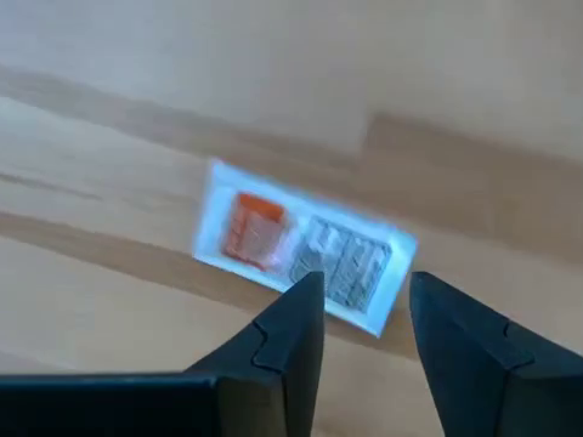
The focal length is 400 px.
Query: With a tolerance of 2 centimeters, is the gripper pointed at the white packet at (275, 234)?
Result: no
